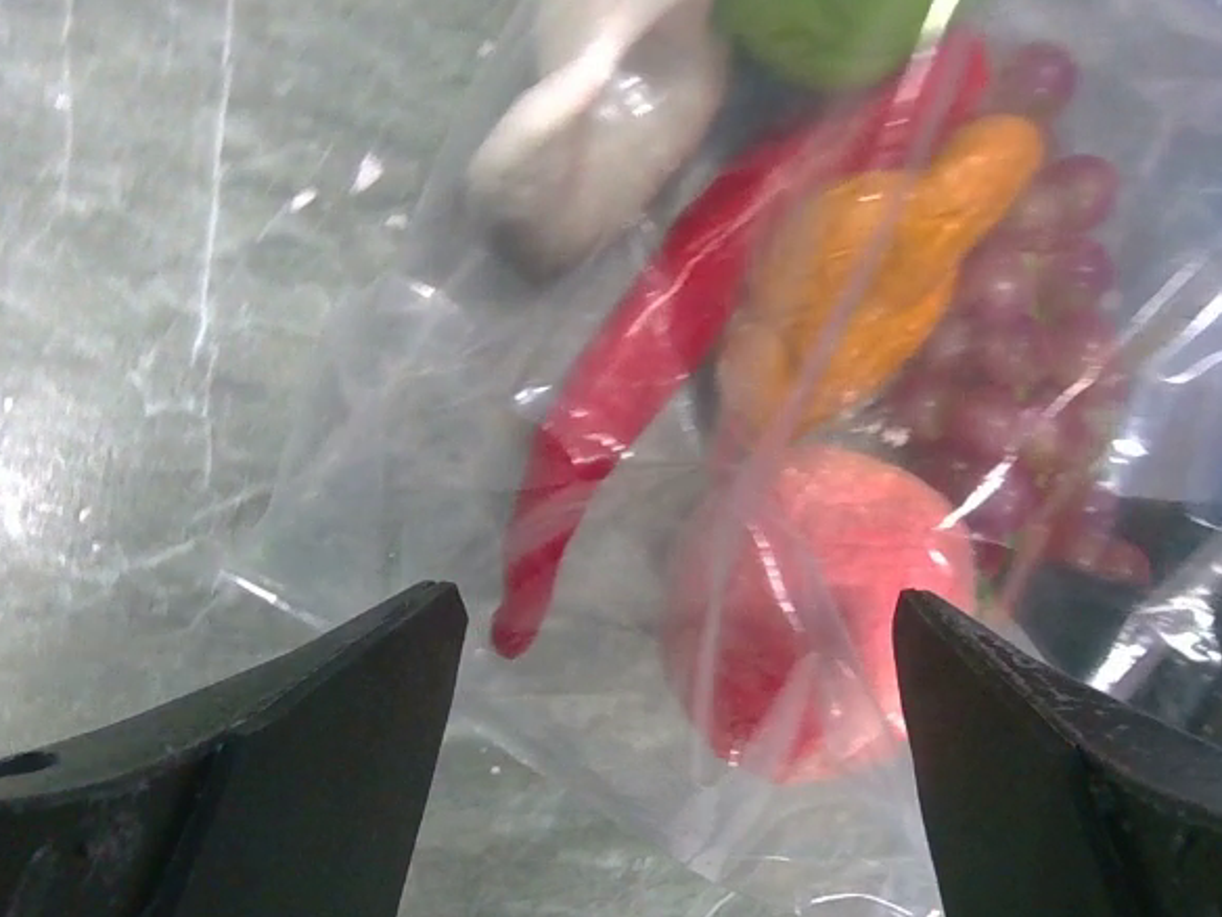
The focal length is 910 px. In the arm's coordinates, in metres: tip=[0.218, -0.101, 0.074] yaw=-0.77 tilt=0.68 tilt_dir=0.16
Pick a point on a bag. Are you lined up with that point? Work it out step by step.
Bag: at (865, 386)
Going straight down, the gripper lands at: (587, 508)
Gap right in the picture ≈ 0.064 m
Gap up in the picture ≈ 0.022 m
Picture right, in the arm's axes = (cos(yaw), sin(yaw)) = (cos(-0.77), sin(-0.77)) = (0.718, -0.696)
Picture up, in the arm's axes = (-sin(yaw), cos(yaw)) = (0.696, 0.718)
Move = gap right · picture right + gap up · picture up = 0.064 · (0.718, -0.696) + 0.022 · (0.696, 0.718) = (0.061, -0.029) m
Target = tip + move = (0.218, -0.101) + (0.061, -0.029) = (0.279, -0.130) m
Length of the move = √(0.061² + (-0.029)²) = 0.068 m
Lined up (within 0.02 m)? 0.068 ≥ 0.02, so no
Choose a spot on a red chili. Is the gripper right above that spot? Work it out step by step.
Red chili: at (655, 342)
Going straight down, the gripper lands at: (587, 508)
Gap right in the picture ≈ 0.018 m
Gap up in the picture ≈ 0.033 m
Picture right, in the arm's axes = (cos(yaw), sin(yaw)) = (cos(-0.77), sin(-0.77)) = (0.718, -0.696)
Picture up, in the arm's axes = (-sin(yaw), cos(yaw)) = (0.696, 0.718)
Move = gap right · picture right + gap up · picture up = 0.018 · (0.718, -0.696) + 0.033 · (0.696, 0.718) = (0.036, 0.011) m
Target = tip + move = (0.218, -0.101) + (0.036, 0.011) = (0.254, -0.090) m
Length of the move = √(0.036² + 0.011²) = 0.038 m
Lined up (within 0.02 m)? 0.038 ≥ 0.02, so no
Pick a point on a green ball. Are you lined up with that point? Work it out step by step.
Green ball: at (833, 38)
Going straight down, the gripper lands at: (587, 508)
Gap right in the picture ≈ 0.058 m
Gap up in the picture ≈ 0.092 m
Picture right, in the arm's axes = (cos(yaw), sin(yaw)) = (cos(-0.77), sin(-0.77)) = (0.718, -0.696)
Picture up, in the arm's axes = (-sin(yaw), cos(yaw)) = (0.696, 0.718)
Move = gap right · picture right + gap up · picture up = 0.058 · (0.718, -0.696) + 0.092 · (0.696, 0.718) = (0.106, 0.026) m
Target = tip + move = (0.218, -0.101) + (0.106, 0.026) = (0.324, -0.075) m
Length of the move = √(0.106² + 0.026²) = 0.109 m
Lined up (within 0.02 m)? 0.109 ≥ 0.02, so no
